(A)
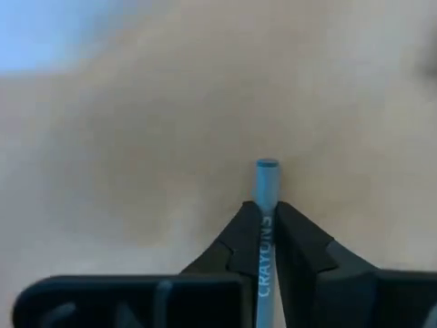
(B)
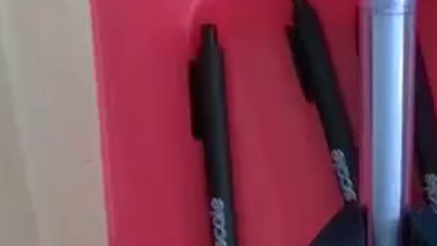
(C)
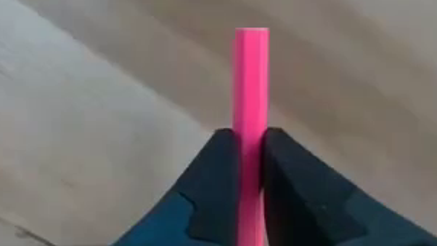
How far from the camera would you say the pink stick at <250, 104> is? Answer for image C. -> 104 millimeters
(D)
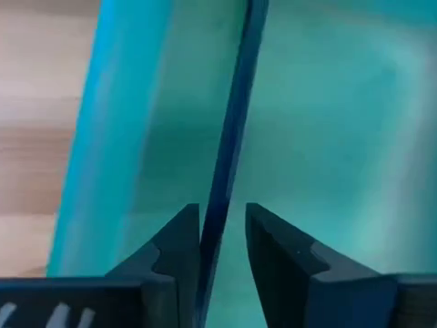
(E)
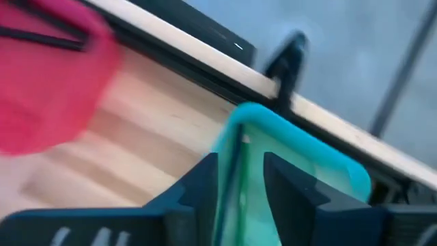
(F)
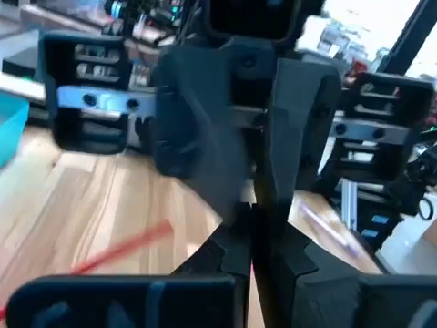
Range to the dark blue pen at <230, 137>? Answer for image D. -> 114 millimeters
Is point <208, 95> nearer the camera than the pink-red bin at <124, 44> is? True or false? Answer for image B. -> false
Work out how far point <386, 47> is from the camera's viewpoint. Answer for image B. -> 93 millimeters
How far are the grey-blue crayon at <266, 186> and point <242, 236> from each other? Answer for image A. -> 31 millimeters
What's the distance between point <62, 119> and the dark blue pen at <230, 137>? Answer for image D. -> 64 millimeters
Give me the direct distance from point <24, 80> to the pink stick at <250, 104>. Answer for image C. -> 67 millimeters
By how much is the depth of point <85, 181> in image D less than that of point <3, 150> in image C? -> 27 millimeters
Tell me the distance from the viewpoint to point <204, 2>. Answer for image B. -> 214 millimeters
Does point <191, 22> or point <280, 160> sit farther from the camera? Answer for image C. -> point <191, 22>
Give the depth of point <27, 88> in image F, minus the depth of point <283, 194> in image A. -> 446 millimeters
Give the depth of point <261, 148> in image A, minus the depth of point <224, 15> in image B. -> -107 millimeters
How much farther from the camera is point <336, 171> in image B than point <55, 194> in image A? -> 81 millimeters
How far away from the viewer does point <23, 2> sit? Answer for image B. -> 229 millimeters
